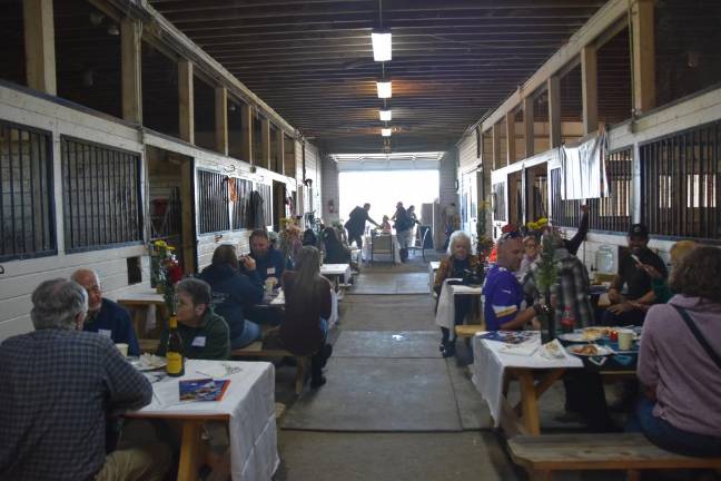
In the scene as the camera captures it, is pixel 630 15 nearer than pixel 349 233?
Yes

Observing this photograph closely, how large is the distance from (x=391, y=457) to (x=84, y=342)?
2.18 meters

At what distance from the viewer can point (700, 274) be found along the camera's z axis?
2.66 meters

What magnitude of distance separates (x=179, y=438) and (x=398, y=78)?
7.52 meters

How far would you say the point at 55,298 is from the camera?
2.42 metres

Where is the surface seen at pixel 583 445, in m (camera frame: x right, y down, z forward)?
(1.08, 1.00, 2.94)

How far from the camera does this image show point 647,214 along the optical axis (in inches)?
225

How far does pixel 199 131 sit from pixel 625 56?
9516 mm

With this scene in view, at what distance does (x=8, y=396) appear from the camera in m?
2.27

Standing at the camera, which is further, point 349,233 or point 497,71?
point 349,233

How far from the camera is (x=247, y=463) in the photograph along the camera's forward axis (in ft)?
9.32

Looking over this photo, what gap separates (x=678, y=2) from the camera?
6918 millimetres

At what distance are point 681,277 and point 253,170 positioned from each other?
9.26 m

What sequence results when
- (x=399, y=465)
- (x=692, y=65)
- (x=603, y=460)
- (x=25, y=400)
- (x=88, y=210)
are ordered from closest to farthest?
(x=25, y=400), (x=603, y=460), (x=399, y=465), (x=88, y=210), (x=692, y=65)

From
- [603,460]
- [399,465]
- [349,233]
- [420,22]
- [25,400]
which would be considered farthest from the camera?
[349,233]

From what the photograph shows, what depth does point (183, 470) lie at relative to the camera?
2.78 m

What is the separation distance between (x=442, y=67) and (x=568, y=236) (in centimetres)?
308

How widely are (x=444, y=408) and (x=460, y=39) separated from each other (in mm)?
4785

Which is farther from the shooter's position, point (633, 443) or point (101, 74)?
point (101, 74)

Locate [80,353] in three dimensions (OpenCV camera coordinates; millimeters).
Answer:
(-1072, 432, 2318)

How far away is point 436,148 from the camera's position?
63.0 ft

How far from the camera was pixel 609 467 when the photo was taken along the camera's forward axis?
2775 millimetres

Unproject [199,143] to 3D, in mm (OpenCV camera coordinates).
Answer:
(-3820, -2313, 14383)
